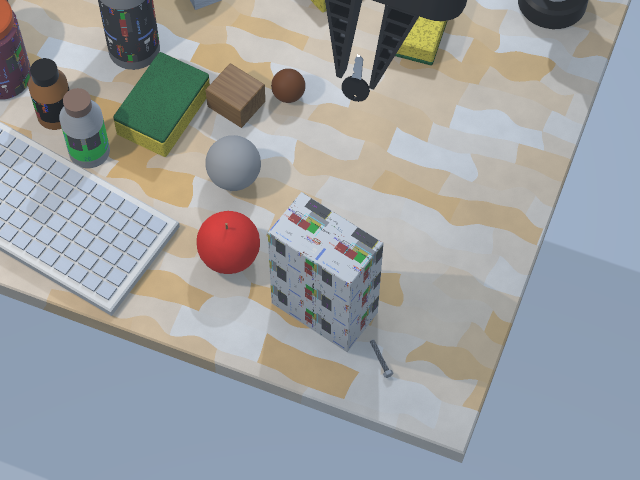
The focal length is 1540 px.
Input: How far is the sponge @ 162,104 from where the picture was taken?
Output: The depth is 5.7 feet.
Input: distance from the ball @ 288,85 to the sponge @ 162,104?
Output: Approximately 0.5 feet.
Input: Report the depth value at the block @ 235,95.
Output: Its depth is about 5.8 feet.
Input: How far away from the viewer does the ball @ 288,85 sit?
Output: Around 5.8 feet.
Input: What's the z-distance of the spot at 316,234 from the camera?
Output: About 5.0 feet.
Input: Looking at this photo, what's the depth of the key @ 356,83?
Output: Depth: 4.5 feet.
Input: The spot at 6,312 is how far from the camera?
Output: Roughly 7.9 feet.
